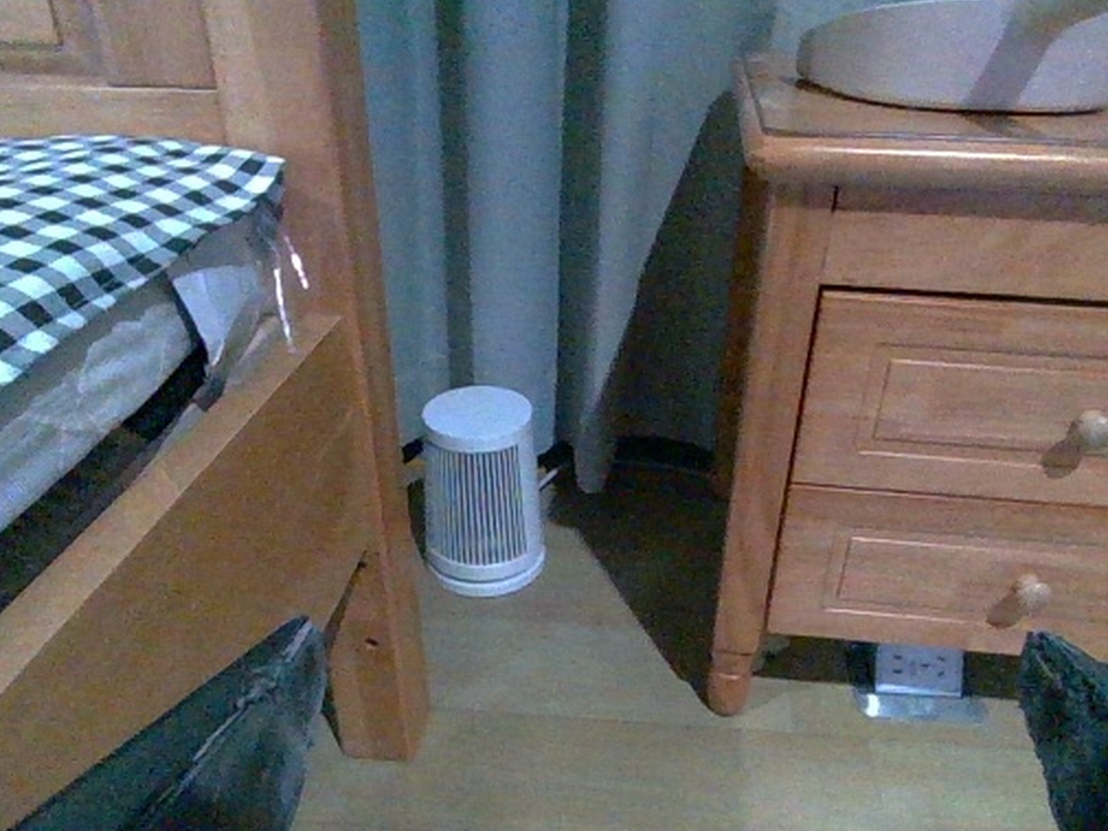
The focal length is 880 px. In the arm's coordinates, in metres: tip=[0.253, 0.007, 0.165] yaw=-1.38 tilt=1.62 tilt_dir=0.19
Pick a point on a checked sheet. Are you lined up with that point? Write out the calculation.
Checked sheet: pixel (44, 242)
Spot straight below the gripper: below the image
Offset right in the image ~ -0.208 m
Offset up in the image ~ 0.245 m
Image right, in the arm's axes = (cos(yaw), sin(yaw)) = (cos(-1.38), sin(-1.38)) = (0.190, -0.982)
Image up, in the arm's axes = (-sin(yaw), cos(yaw)) = (0.982, 0.190)
Move = offset right * image right + offset up * image up = -0.208 * (0.190, -0.982) + 0.245 * (0.982, 0.190) = (0.201, 0.251) m
New position = tip + move = (0.253, 0.007) + (0.201, 0.251) = (0.454, 0.258) m
Distance to move = sqrt(0.201**2 + 0.251**2) = 0.322 m
Lined up (within 0.02 m)? 0.322 >= 0.02, so no
